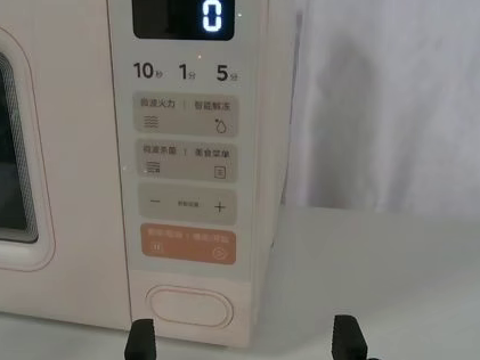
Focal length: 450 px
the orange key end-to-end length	0.06 meters.
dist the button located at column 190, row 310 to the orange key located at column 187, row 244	0.05 meters.
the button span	0.06 meters.
